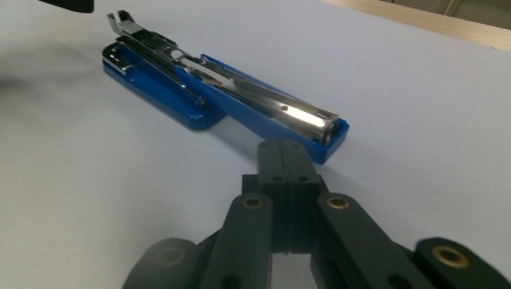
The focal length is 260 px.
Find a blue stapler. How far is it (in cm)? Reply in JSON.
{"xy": [199, 89], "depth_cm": 16.7}
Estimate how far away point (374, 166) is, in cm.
15.4
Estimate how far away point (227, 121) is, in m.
0.183
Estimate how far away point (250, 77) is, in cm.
15.9
